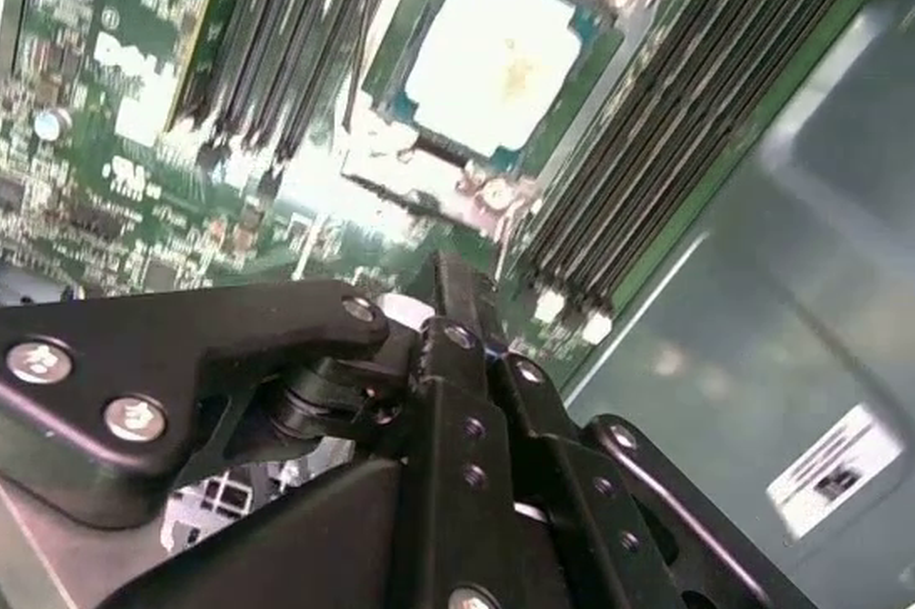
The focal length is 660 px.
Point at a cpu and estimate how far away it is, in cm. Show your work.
Position in the image: (494, 54)
Edges: (431, 28), (557, 94)
Span in the image = sqrt((557 - 431)**2 + (94 - 28)**2) = 142 px
True span ~ 4.4 cm
Distance = focal length * true span / span in the image = 660 * 4.4 / 142 = 20.5 cm
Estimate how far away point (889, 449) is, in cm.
13.9
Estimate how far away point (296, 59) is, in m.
0.207
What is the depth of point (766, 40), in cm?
20.3
